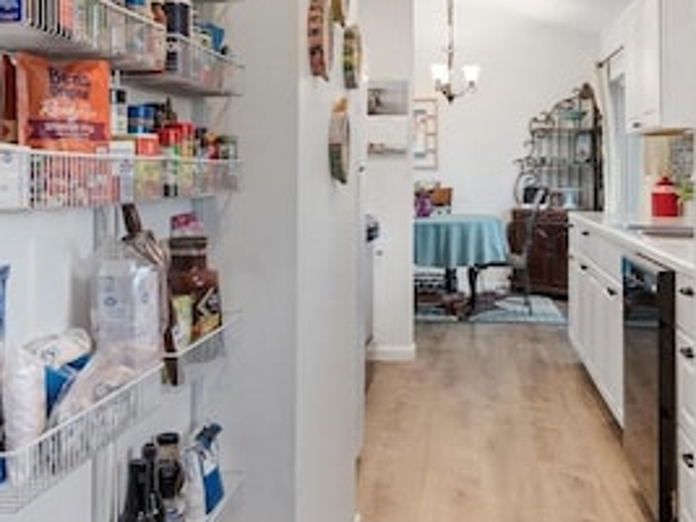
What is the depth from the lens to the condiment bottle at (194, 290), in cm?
165.4
